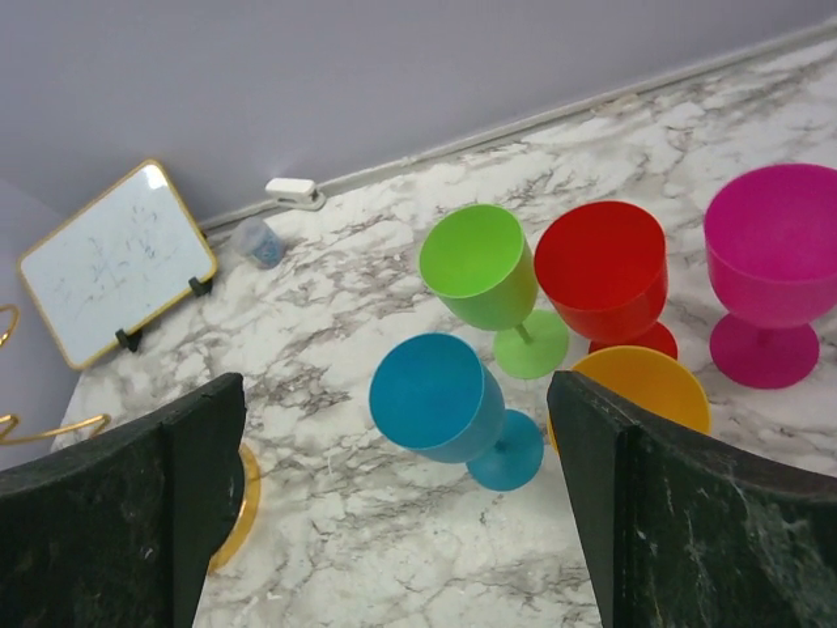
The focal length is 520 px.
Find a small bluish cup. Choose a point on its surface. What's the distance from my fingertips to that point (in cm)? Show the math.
Where the fingertips would meet: pixel (397, 379), depth ≈ 14.9 cm
Small bluish cup: pixel (254, 241), depth ≈ 72.0 cm
Forward = object depth - fingertip depth = 72.0 - 14.9 = 57.1 cm
Right of the fingertips ≈ -22.6 cm
Down from the fingertips ≈ -12.3 cm
Total distance = √(forward² + right² + down²) = √(57.1² + (-22.6)² + (-12.3)²) = 62.6 cm
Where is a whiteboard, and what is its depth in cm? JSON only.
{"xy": [120, 262], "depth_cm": 78.9}
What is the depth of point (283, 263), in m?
0.740
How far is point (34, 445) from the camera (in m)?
0.794
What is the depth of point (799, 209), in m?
0.304
